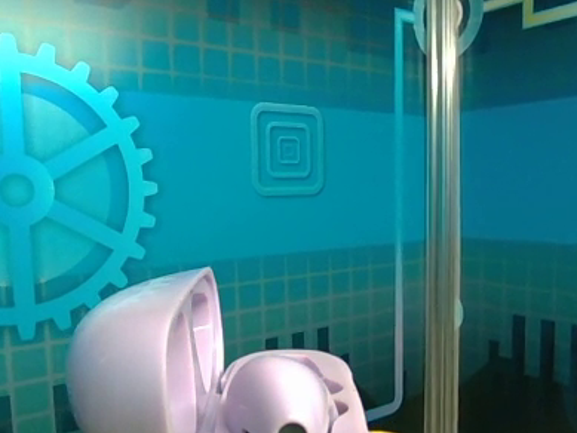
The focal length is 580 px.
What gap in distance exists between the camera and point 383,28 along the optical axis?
2.766 feet

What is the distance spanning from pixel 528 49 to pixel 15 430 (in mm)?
777

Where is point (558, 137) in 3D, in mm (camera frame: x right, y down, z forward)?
(355, -104, 766)

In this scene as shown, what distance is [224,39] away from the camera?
69.0 centimetres

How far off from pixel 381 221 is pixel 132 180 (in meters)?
0.381

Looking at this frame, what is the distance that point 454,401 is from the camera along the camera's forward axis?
0.897m

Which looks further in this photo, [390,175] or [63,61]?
[390,175]

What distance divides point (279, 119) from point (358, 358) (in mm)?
357

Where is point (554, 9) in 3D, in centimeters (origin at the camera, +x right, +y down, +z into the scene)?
(34.6, -26.8, 76.6)

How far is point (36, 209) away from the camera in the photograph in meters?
0.565

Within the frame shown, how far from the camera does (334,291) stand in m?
0.797

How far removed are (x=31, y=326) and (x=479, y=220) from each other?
627 mm

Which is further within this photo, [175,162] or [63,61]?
[175,162]

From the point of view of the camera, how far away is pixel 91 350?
0.217 ft

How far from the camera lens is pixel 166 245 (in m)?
0.649

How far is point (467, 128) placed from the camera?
876 mm

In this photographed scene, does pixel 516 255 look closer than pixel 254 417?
No

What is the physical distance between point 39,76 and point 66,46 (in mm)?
42

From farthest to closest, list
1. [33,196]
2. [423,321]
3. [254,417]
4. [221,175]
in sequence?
[423,321] → [221,175] → [33,196] → [254,417]

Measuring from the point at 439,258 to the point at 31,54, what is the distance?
2.054ft

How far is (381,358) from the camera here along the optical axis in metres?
0.856

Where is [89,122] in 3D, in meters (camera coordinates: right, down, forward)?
(-0.203, -0.096, 0.596)

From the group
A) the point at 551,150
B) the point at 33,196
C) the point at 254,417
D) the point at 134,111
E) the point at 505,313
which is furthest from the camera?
the point at 505,313
